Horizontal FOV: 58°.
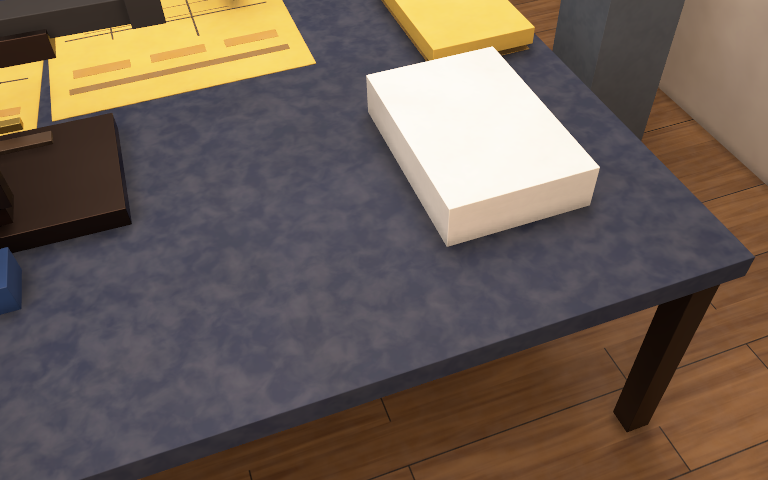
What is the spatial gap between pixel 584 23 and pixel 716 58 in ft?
2.143

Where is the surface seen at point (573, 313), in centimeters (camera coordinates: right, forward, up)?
(36.0, 132.5, -13.9)

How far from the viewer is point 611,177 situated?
5.190 feet

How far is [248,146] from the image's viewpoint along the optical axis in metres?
1.690

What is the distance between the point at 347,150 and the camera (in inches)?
65.75

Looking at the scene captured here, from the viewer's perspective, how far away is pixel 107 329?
1.326 meters

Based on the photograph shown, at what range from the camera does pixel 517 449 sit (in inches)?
75.03

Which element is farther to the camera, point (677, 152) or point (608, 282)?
point (677, 152)

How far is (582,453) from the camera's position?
6.212ft

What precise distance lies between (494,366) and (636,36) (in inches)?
47.74

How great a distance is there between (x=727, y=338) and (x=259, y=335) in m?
1.533

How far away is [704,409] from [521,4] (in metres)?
2.309

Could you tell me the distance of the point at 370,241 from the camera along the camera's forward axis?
146.5cm

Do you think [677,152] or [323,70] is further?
[677,152]

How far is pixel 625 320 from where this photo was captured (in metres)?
2.191

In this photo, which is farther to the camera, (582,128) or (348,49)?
(348,49)

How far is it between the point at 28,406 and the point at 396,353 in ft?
2.134

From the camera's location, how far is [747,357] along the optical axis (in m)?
2.088

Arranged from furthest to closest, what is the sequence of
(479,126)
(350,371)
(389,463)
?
(389,463)
(479,126)
(350,371)

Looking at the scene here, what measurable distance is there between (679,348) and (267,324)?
0.985 m

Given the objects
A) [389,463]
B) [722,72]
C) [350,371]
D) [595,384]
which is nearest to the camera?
[350,371]

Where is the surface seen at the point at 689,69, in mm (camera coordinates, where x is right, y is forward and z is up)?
(1233, 2817, 688)

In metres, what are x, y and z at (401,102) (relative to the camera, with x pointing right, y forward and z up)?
(0.040, 1.611, 0.317)
